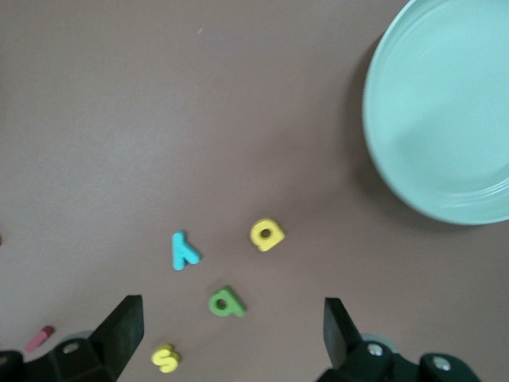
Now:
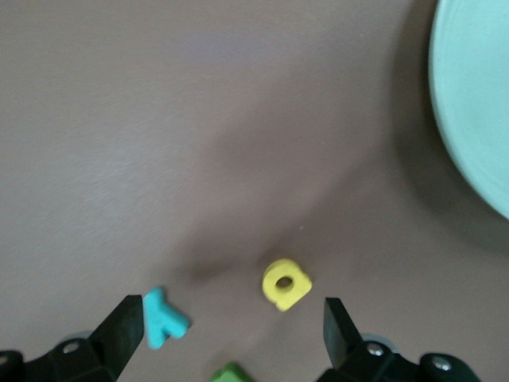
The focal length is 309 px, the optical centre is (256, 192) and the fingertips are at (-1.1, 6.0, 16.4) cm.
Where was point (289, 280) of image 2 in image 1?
[269, 232]
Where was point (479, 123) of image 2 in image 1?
[398, 148]
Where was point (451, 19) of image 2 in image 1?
[377, 89]
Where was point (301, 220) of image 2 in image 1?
[279, 194]
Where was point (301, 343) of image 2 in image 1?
[274, 275]
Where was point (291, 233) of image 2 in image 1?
[272, 201]
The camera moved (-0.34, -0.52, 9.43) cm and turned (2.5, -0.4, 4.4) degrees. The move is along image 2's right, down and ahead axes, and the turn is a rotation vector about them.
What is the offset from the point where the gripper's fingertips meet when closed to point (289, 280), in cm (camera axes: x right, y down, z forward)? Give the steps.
Same point in image 1: (269, 232)
Lens distortion: small
With the camera's turn undone = (269, 232) rotated by (-2.5, 0.4, -4.4) degrees = (275, 245)
Shift in y = 245 - 280 = -35 px
Pixels from centre = 245 - 192 = 53 px
Depth = (focal length × move down - pixels from centre × move ahead) / shift = (309 × (-0.52) - 53 × 9.43) / (-35) = (-160.68 - 499.79) / (-35) = -660.47 / (-35) = 18.9 cm
Right of the camera = (x - centre x) × depth / focal length = (289 - 256) × 18.9 / 309 = 2.0 cm
Down from the camera = (y - centre y) × depth / focal length = (280 - 192) × 18.9 / 309 = 5.4 cm
Offset = (right, down, depth) - fingertips = (2.0, 5.4, 18.9) - (-1.1, 6.0, 16.4) = (3.1, -0.6, 2.5) cm
Between the fingers? no
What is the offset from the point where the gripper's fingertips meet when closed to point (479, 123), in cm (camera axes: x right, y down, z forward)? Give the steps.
Same point in image 1: (398, 148)
Lens distortion: small
With the camera's turn undone = (398, 148) rotated by (-2.5, 0.4, -4.4) degrees = (396, 151)
Shift in x = 396 - 479 = -83 px
Pixels from centre = 396 - 256 = 140 px
Depth = (focal length × move right - pixels from centre × move ahead) / shift = (309 × (-0.34) - 140 × 9.43) / (-83) = (-105.06 - 1320.2) / (-83) = -1425.26 / (-83) = 17.2 cm
Right of the camera ≈ 12.6 cm
Down from the camera ≈ -3.8 cm
Offset = (right, down, depth) - fingertips = (12.6, -3.8, 17.2) - (-1.1, 6.0, 16.4) = (13.7, -9.8, 0.8) cm
Between the fingers? no
